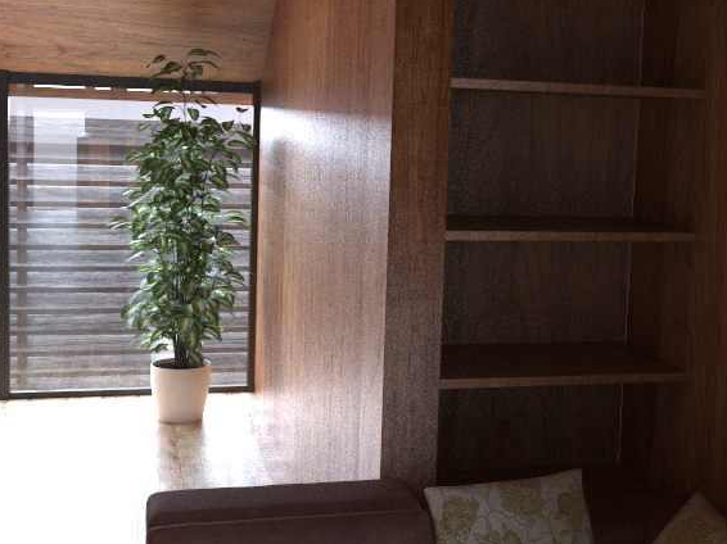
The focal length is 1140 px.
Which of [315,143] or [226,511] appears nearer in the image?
[226,511]

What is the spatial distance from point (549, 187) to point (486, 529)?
1137 millimetres

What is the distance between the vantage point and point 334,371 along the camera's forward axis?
139 inches

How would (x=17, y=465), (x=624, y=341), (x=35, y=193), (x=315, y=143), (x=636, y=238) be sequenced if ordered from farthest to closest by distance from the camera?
(x=35, y=193), (x=17, y=465), (x=315, y=143), (x=624, y=341), (x=636, y=238)

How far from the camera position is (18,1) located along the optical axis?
4934 millimetres

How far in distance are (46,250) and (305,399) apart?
2.03 m

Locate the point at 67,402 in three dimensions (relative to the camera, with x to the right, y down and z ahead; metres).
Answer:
(-1.40, 0.62, 5.61)

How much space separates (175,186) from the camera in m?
5.13

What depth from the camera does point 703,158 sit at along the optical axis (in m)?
2.92

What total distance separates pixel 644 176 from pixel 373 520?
1.36 metres

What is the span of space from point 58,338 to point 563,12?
3351mm

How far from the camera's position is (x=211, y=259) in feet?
18.9

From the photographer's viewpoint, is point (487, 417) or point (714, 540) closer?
point (714, 540)

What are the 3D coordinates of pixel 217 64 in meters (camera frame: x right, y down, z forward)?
(-0.69, -0.99, 5.47)

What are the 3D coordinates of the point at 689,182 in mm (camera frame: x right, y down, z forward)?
(877, -240, 3002)

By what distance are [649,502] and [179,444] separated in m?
2.55

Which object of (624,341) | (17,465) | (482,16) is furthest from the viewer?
(17,465)

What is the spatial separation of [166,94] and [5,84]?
721 millimetres

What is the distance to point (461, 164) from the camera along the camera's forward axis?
10.6ft

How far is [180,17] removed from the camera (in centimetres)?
510

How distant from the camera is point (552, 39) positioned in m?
3.23

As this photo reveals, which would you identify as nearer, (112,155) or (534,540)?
(534,540)

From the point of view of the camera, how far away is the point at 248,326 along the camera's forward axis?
19.1 feet
